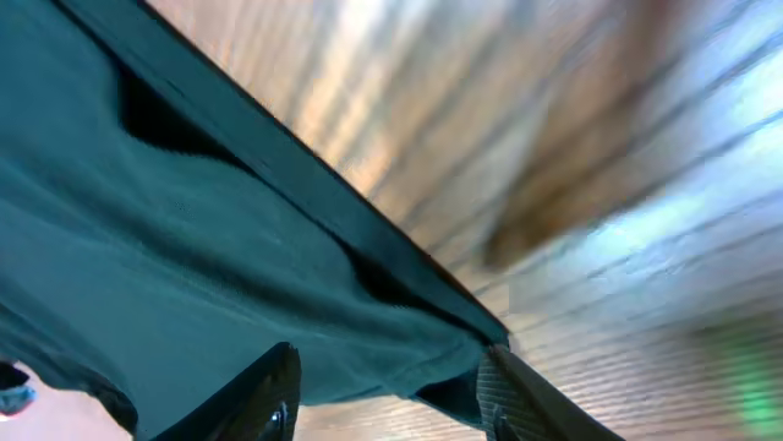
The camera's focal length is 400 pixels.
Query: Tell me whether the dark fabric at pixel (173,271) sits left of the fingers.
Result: yes
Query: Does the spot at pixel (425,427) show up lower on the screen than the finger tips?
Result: yes
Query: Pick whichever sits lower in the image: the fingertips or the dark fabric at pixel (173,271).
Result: the fingertips
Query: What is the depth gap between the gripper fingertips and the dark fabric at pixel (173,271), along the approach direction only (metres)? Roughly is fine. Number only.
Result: 0.07
